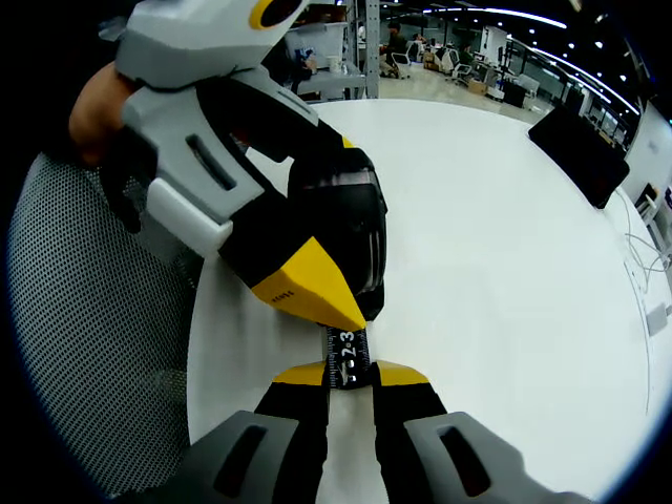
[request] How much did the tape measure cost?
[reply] Can't tell from the photo.
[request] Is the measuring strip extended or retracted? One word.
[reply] Extended
[request] Estimate the real-world distance between the point @ [344, 353] and the spot at pixel [495, 96]. [metres] A rough figure will do.
[reply] 4.83 m
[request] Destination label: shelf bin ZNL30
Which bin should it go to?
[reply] It should go to shelf bin ZNL30.
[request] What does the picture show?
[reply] Two grippers with yellow tips work at a white table, handling a dark tape measure whose numbered strip is partly pulled out, with an office in the background.
